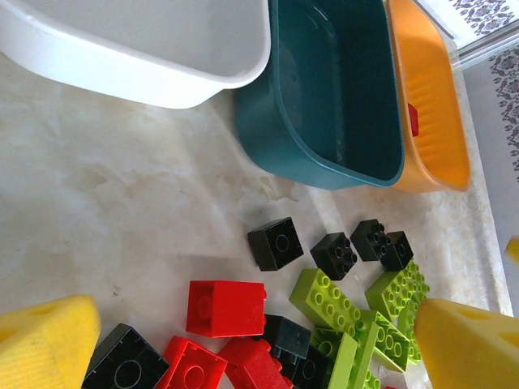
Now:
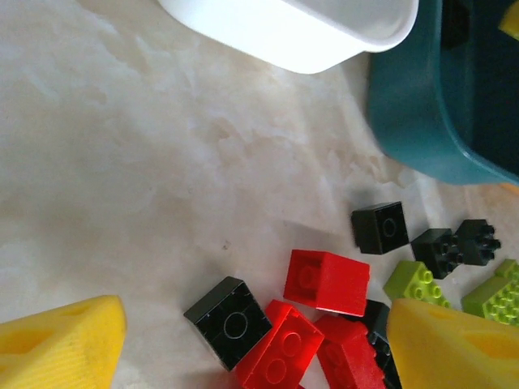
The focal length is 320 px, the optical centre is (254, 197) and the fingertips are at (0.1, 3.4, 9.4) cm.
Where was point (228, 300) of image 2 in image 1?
[116, 350]
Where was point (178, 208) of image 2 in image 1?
[55, 264]
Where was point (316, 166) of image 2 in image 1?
[206, 195]
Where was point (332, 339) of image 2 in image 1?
[236, 362]
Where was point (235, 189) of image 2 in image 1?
[120, 232]
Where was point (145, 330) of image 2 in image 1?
out of view
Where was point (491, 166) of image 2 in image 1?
[348, 172]
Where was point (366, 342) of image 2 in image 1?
[269, 358]
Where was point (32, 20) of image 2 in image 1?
out of view
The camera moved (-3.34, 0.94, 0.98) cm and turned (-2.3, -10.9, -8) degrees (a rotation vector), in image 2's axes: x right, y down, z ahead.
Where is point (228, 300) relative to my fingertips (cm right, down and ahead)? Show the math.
Match in image 1: (116, 350)
Lens distortion: small
Corrected for the turn = (116, 350) rotated by (2.3, 10.9, 8) degrees = (168, 310)
Shift in x = 168 - 228 = -60 px
Pixels from centre = 168 - 254 = -86 px
Depth = (focal length * move right - pixels from centre * move ahead) / shift = (320 * (-3.34) - (-86) * 0.98) / (-60) = (-1068.8 - (-84.28)) / (-60) = -984.52 / (-60) = 16.4 cm
Right of the camera = (x - centre x) * depth / focal length = (228 - 254) * 16.4 / 320 = -1.3 cm
Down from the camera = (y - centre y) * depth / focal length = (300 - 197) * 16.4 / 320 = 5.3 cm
Offset = (right, down, depth) - fingertips = (-1.3, 5.3, 16.4) - (0.1, 3.4, 9.4) = (-1.4, 1.9, 7.0) cm
Would the fingertips close on that exact spot? no
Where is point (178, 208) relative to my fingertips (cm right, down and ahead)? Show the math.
Match in image 1: (55, 264)
Lens distortion: small
Corrected for the turn = (55, 264) rotated by (2.3, 10.9, 8) degrees = (126, 224)
Shift in x = 126 - 178 = -52 px
Pixels from centre = 126 - 254 = -128 px
Depth = (focal length * move right - pixels from centre * move ahead) / shift = (320 * (-3.34) - (-128) * 0.98) / (-52) = (-1068.8 - (-125.44)) / (-52) = -943.36 / (-52) = 18.1 cm
Right of the camera = (x - centre x) * depth / focal length = (178 - 254) * 18.1 / 320 = -4.3 cm
Down from the camera = (y - centre y) * depth / focal length = (208 - 197) * 18.1 / 320 = 0.6 cm
Offset = (right, down, depth) - fingertips = (-4.3, 0.6, 18.1) - (0.1, 3.4, 9.4) = (-4.4, -2.8, 8.7) cm
Would the fingertips close on that exact spot? no
